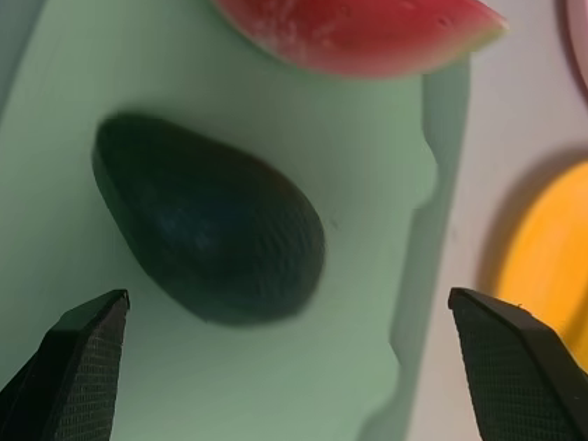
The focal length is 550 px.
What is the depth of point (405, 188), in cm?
23.3
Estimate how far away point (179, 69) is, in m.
0.21
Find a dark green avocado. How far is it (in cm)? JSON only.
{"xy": [216, 226], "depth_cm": 19.1}
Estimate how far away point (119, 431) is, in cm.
19.8
